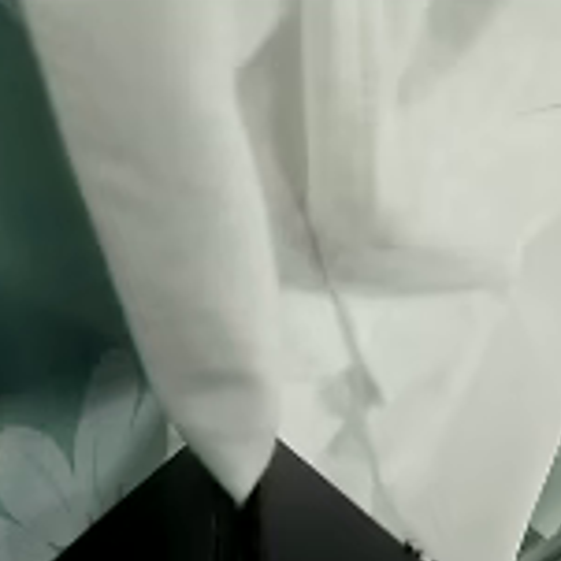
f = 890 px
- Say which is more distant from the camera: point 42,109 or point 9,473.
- point 9,473
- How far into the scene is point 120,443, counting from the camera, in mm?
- 182 millimetres
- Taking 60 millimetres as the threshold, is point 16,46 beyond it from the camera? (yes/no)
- yes
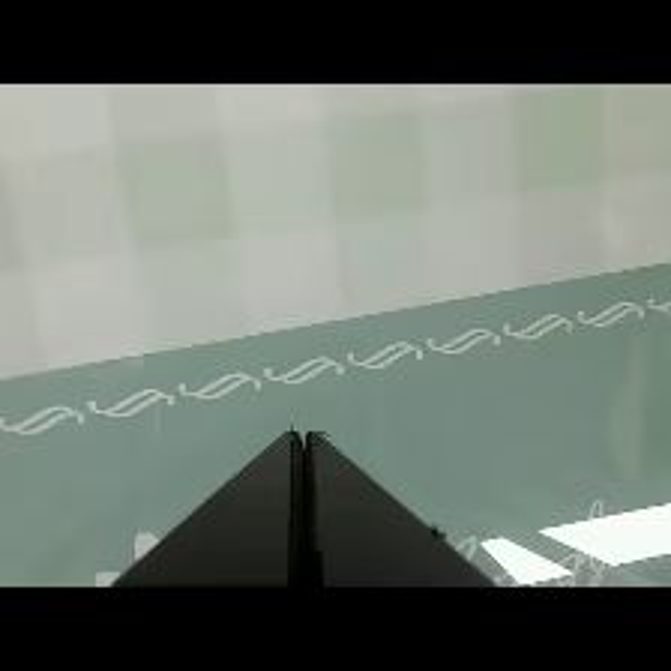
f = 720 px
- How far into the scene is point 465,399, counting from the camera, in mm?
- 314 millimetres
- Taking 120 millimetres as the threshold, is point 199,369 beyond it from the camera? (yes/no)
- yes
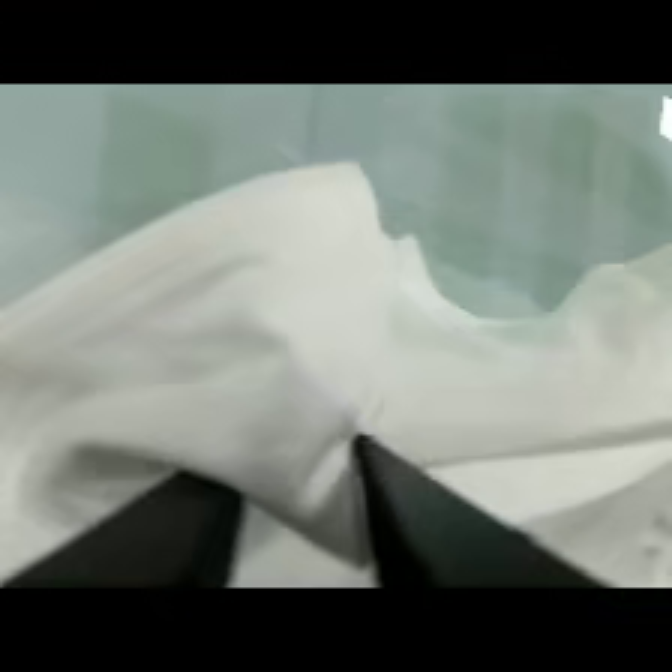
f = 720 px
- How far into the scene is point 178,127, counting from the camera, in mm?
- 250 millimetres
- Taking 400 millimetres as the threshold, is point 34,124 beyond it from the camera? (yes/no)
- no
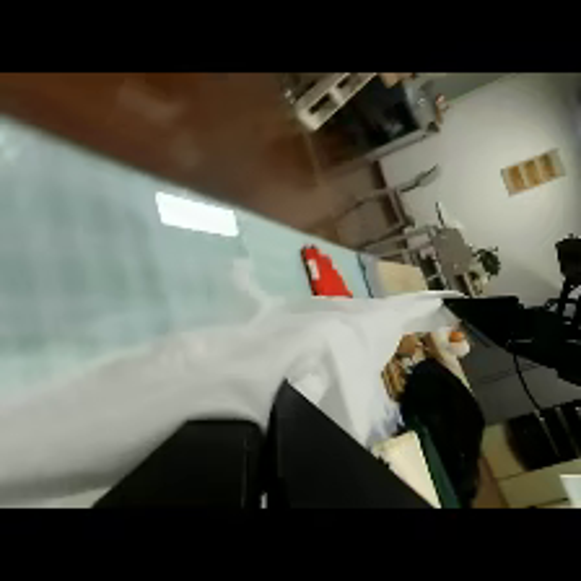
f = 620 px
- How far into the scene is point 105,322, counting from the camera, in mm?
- 712 millimetres
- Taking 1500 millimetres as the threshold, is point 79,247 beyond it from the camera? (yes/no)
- no
